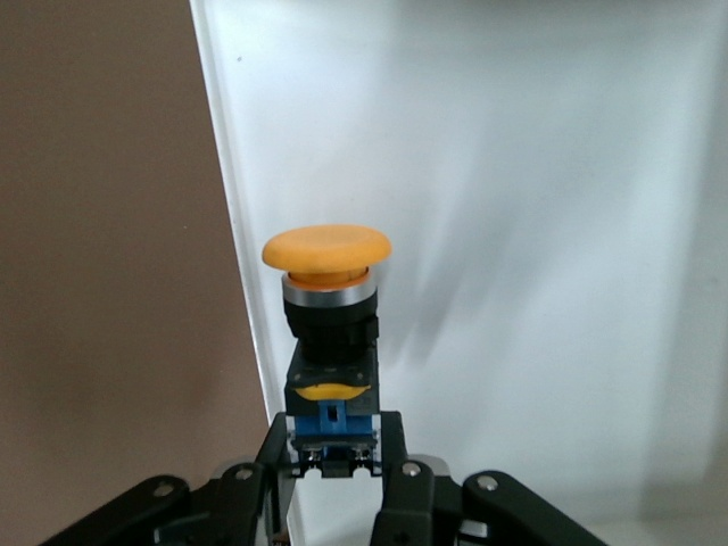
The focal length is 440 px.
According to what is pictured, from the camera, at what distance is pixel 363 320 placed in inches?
5.78

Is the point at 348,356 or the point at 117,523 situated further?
the point at 348,356

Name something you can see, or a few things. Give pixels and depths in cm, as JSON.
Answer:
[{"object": "yellow button", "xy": [325, 297], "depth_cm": 14.0}]

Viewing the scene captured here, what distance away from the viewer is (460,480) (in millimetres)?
267

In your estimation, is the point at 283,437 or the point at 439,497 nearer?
the point at 439,497

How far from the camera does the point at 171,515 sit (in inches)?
4.10

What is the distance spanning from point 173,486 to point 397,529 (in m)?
0.06

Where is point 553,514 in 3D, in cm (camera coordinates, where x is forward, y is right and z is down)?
(9.7, 4.1, 5.3)

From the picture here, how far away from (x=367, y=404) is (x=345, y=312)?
3.1cm

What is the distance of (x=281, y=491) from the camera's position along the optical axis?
13.0 centimetres

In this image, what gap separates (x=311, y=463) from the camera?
150 millimetres

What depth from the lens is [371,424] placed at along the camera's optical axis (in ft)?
0.48

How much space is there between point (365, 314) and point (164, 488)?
0.07 meters

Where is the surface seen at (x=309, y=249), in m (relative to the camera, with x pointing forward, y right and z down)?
(0.141, -0.018, -0.008)

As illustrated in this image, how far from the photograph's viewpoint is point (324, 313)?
0.461ft

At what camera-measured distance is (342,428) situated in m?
0.14
